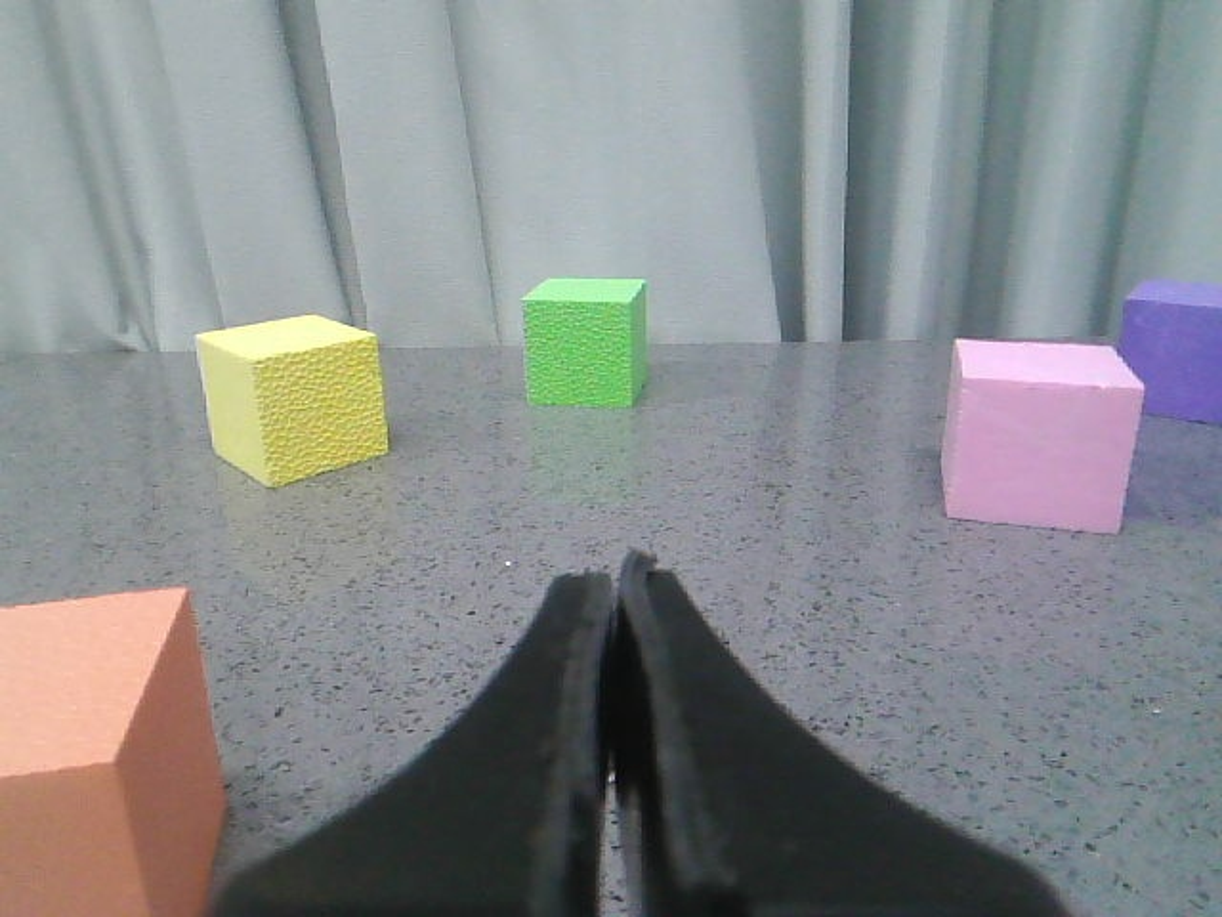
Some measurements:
farthest of the yellow cube @ (x=294, y=400) and the pink cube @ (x=1041, y=415): the yellow cube
true width of the yellow cube @ (x=294, y=400): 3 inches
